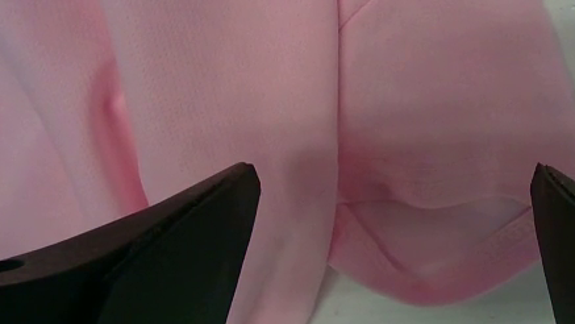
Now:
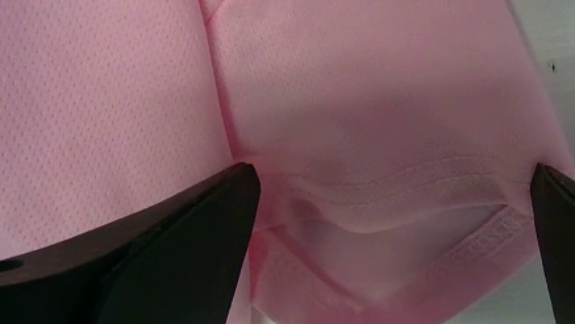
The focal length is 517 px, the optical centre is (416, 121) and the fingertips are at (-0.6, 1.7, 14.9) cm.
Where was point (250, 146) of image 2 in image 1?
[351, 129]
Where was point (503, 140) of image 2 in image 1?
[538, 145]
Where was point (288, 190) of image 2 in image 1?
[369, 172]
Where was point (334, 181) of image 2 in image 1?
[406, 165]
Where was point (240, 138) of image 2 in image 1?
[346, 122]
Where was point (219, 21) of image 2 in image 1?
[348, 30]
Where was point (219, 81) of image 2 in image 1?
[340, 75]
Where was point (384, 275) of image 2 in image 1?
[436, 253]
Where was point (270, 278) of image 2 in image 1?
[346, 243]
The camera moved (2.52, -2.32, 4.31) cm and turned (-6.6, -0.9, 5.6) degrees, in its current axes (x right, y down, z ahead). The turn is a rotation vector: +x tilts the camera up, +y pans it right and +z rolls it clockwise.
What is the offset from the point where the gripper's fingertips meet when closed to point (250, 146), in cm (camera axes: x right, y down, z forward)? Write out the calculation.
Match in image 1: (351, 129)
Lens distortion: small
Without the rotation = (351, 129) rotated by (6.6, 0.9, -5.6) degrees = (357, 75)
Shift in x = 357 - 250 = 107 px
Pixels from centre = 357 - 416 = -59 px
Depth = (focal length · move right - pixels from centre · move ahead) / shift = (517 · 2.52 - (-59) · 4.31) / 107 = (1302.84 - (-254.29)) / 107 = 1557.13 / 107 = 14.6 cm
Right of the camera = (x - centre x) · depth / focal length = (250 - 416) · 14.6 / 517 = -4.7 cm
Down from the camera = (y - centre y) · depth / focal length = (146 - 121) · 14.6 / 517 = 0.7 cm
Offset = (right, down, depth) - fingertips = (-4.7, 0.7, 14.6) - (-0.6, 1.7, 14.9) = (-4.1, -1.0, -0.3) cm
Is that point where the fingertips would close? maybe
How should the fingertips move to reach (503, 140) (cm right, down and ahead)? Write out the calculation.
Match in image 1: (538, 145)
Lens distortion: small
Without the rotation = (538, 145) rotated by (6.6, 0.9, -5.6) degrees = (546, 73)
Shift in y = 73 - 140 = -67 px
Pixels from centre = 73 - 121 = -48 px
Depth = (focal length · move down - pixels from centre · move ahead) / shift = (517 · (-2.32) - (-48) · 4.31) / (-67) = (-1199.44 - (-206.88)) / (-67) = -992.56 / (-67) = 14.8 cm
Right of the camera = (x - centre x) · depth / focal length = (503 - 416) · 14.8 / 517 = 2.5 cm
Down from the camera = (y - centre y) · depth / focal length = (140 - 121) · 14.8 / 517 = 0.5 cm
Offset = (right, down, depth) - fingertips = (2.5, 0.5, 14.8) - (-0.6, 1.7, 14.9) = (3.1, -1.2, -0.1) cm
Is that point where the fingertips would close? maybe
